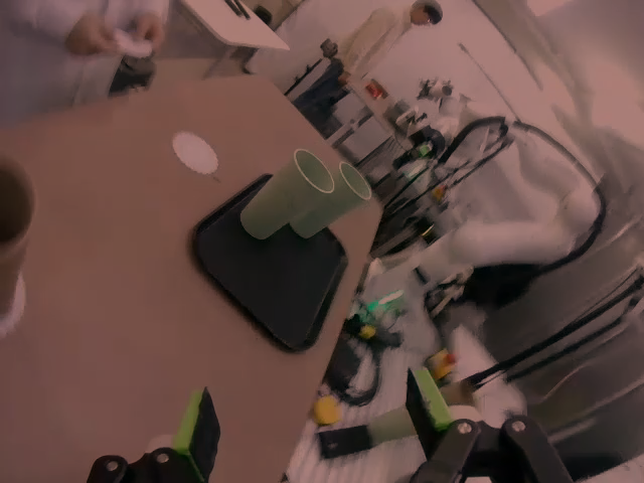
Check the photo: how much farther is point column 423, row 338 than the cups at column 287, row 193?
It's 0.64 meters deeper.
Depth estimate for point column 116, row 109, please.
About 0.49 meters.
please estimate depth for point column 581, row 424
About 1.92 meters.
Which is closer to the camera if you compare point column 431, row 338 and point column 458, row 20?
Pretty sure it's point column 431, row 338.
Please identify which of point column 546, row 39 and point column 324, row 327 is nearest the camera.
The closer one is point column 324, row 327.
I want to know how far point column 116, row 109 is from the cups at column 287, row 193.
Around 0.31 meters.
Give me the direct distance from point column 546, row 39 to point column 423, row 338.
The distance is about 3.16 meters.
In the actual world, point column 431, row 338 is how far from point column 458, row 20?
Straight line: 2.83 meters.
